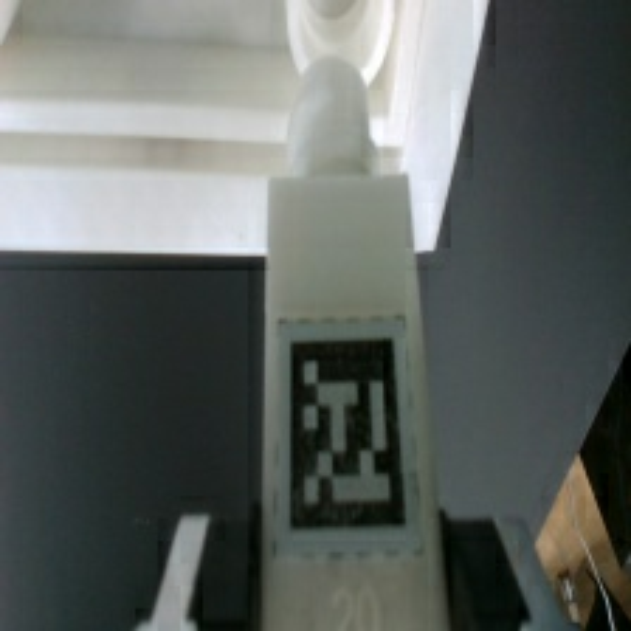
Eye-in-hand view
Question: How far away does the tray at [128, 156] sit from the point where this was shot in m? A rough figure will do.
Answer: 0.15

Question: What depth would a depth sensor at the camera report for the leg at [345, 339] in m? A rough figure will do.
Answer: 0.08

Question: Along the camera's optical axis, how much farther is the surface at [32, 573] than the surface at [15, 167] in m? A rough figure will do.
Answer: 0.14

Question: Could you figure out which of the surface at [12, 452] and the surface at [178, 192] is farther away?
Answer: surface at [12, 452]

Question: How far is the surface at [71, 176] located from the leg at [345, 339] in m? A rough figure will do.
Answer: 0.11

